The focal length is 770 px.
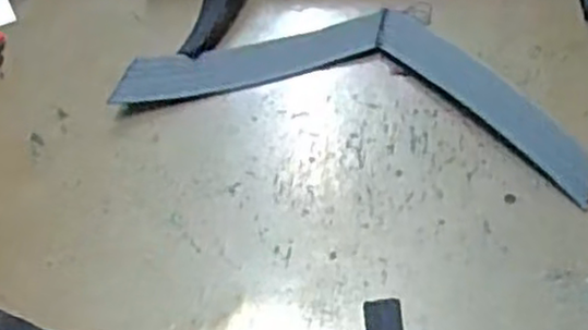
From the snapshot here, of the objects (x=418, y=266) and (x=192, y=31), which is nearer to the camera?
(x=418, y=266)

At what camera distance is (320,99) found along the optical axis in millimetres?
388

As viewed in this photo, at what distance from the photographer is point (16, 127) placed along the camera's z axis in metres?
0.40

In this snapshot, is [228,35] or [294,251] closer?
[294,251]

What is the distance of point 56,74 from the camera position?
0.41 metres

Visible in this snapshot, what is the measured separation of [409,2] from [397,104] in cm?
6.7

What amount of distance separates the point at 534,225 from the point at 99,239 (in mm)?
195

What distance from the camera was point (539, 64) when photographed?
38.6 centimetres

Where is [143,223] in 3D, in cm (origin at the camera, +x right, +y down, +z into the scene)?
(-6.7, 2.7, 35.8)

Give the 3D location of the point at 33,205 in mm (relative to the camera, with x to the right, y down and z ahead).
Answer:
(-119, 18, 369)

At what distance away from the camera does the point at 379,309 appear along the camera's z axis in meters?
0.33

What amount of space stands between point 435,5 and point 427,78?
51 mm

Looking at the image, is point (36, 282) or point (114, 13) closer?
point (36, 282)

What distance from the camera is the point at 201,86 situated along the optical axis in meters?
0.40

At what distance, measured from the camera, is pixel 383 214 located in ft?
1.15

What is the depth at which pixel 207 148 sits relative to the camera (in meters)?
0.38

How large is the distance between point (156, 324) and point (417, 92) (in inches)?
6.54

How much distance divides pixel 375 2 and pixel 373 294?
16.9 cm

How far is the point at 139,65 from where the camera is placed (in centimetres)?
39.1

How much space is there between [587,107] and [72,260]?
0.830 feet

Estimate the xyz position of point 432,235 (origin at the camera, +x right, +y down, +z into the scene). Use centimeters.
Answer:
(6.2, 3.2, 34.2)
